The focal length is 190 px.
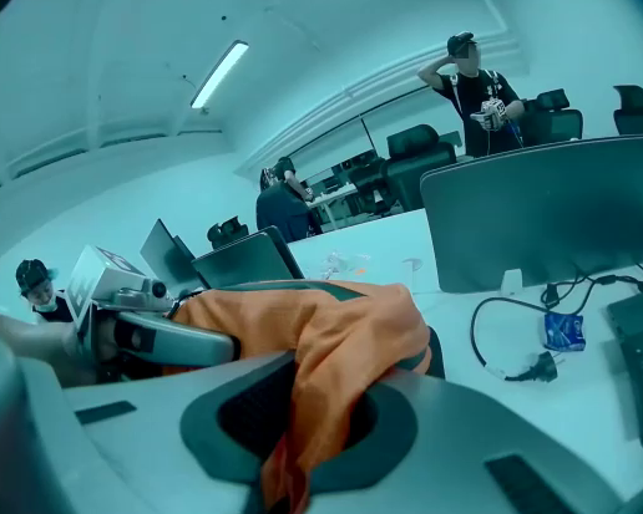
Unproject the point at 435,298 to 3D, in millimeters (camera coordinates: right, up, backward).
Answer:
(250, -89, -379)

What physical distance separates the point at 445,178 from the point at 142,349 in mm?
406

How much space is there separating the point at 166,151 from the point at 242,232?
89.09 inches

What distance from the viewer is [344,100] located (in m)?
2.27

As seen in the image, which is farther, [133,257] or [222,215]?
[222,215]

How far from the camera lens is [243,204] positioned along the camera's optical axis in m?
3.32

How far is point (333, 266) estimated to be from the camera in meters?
0.68

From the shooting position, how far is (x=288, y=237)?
129.6cm

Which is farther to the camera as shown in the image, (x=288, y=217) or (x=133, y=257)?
(x=133, y=257)

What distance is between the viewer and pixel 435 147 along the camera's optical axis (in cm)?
103.8

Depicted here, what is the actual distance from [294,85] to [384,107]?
1467 mm

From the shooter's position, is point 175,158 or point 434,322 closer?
point 434,322

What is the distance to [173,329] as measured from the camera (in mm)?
107

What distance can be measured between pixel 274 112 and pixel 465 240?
357.1 cm

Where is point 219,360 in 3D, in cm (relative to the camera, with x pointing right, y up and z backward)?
(-7.0, -7.3, -11.0)

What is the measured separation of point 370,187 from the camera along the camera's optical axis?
242.2cm

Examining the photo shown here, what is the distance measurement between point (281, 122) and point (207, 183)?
166.3cm

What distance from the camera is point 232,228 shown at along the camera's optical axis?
76.89 inches

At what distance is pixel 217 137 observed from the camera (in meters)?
3.10

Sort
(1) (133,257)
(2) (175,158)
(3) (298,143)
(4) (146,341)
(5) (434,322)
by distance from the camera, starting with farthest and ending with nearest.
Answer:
(3) (298,143)
(2) (175,158)
(1) (133,257)
(5) (434,322)
(4) (146,341)

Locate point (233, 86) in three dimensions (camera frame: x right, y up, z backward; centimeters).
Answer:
(-138.1, 284.1, -225.8)

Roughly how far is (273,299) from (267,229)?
1.461 feet

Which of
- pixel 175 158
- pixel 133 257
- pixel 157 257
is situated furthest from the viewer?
pixel 175 158
